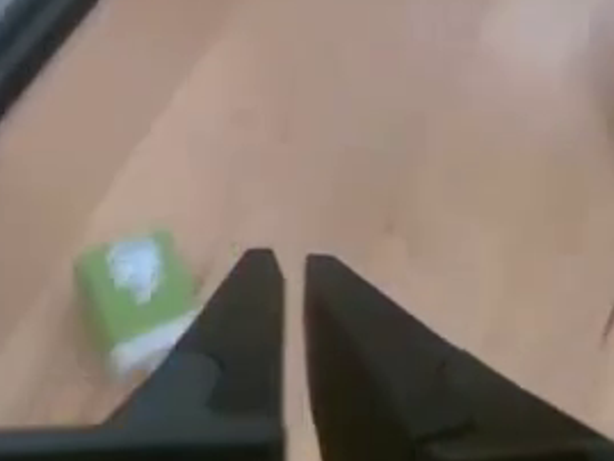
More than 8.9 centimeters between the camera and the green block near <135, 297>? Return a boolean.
true

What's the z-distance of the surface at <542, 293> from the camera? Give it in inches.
11.1 inches

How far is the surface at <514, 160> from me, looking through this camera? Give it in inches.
11.9 inches

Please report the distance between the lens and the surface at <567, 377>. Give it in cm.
27.2 centimeters

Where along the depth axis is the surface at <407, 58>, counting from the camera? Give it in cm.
31.1 centimeters

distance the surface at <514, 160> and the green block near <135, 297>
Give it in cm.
16.6 centimeters

